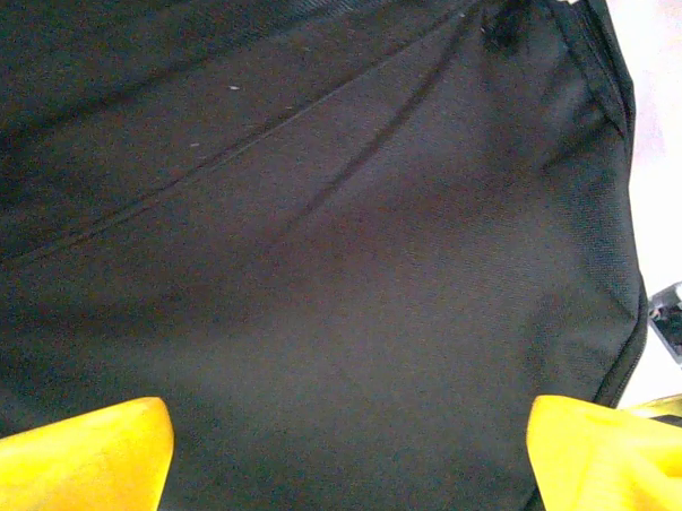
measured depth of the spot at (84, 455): 0.07 metres
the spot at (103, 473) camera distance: 0.07 metres
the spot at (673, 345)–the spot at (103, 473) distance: 0.24 metres
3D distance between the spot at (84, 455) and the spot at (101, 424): 0.01 metres
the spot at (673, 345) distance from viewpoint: 0.21 metres
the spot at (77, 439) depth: 0.07 metres
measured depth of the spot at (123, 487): 0.08 metres
